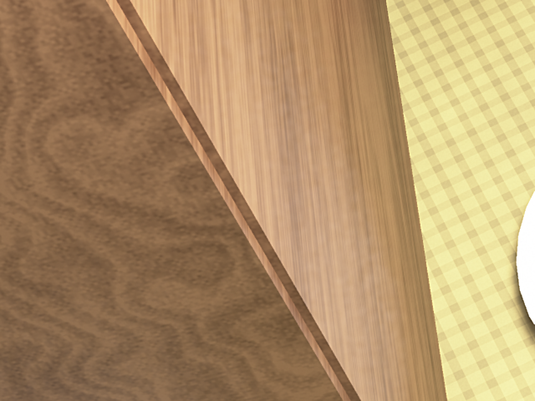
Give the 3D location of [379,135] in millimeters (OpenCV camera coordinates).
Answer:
(55, -32, 857)

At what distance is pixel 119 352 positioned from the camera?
597 mm

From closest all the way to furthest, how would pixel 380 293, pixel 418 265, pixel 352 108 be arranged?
pixel 380 293 < pixel 352 108 < pixel 418 265

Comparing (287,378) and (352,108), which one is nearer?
(287,378)

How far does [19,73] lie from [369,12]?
466 millimetres

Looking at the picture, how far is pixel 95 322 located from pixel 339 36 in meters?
0.277

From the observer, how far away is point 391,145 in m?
0.886

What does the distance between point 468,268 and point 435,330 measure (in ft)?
0.134

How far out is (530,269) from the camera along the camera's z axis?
2.795ft

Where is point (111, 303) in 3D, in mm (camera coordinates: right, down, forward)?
(-51, 34, 575)

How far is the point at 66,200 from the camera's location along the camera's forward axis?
533mm

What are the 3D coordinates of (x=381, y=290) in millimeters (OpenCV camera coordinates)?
(48, 38, 746)

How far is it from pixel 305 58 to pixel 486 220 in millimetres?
219

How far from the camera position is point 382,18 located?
98.1 centimetres

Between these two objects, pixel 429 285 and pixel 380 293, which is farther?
pixel 429 285

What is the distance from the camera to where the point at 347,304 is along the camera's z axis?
26.17 inches

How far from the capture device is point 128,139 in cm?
51.3

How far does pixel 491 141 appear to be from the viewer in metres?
0.929

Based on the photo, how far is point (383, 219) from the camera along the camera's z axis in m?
0.800

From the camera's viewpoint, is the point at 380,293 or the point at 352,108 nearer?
the point at 380,293

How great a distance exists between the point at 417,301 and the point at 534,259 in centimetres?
6.5

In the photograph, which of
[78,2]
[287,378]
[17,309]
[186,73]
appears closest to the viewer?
[78,2]

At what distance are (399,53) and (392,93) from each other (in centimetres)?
5.5
